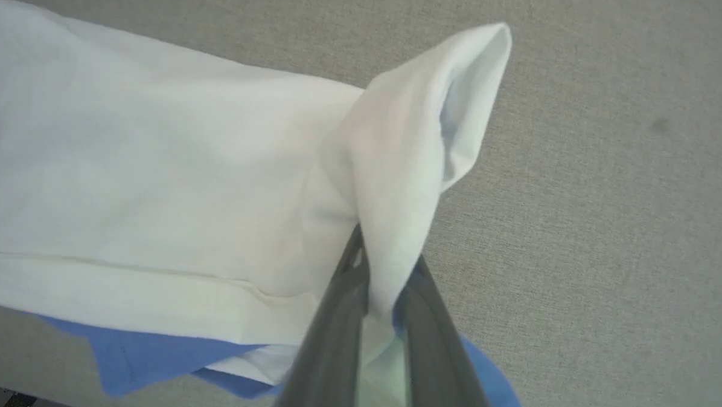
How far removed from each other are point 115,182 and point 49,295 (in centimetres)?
7.1

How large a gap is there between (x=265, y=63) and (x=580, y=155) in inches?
8.09

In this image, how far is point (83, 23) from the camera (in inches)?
6.69

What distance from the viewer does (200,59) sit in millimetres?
171

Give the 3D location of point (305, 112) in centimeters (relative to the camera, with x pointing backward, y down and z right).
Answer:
(-16.8, -5.1, -3.1)

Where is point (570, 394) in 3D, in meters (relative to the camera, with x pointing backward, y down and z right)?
(-0.192, 0.129, 0.141)

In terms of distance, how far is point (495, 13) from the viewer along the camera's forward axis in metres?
0.185

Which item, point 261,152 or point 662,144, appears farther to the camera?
point 662,144

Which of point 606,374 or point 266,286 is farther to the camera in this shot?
point 606,374

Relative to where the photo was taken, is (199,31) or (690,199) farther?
(690,199)

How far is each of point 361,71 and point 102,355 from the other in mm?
223

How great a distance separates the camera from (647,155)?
0.191 m

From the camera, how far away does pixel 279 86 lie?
0.167 m

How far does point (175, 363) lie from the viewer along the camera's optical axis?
165 millimetres

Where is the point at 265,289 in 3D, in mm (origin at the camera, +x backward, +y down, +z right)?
(-167, 48, -53)

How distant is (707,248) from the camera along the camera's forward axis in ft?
0.647

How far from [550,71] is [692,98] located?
0.118 meters

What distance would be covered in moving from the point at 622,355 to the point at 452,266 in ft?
0.464

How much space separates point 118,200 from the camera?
6.57 inches

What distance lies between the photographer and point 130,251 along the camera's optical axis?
0.169 m

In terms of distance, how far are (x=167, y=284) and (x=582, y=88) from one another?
0.923 ft
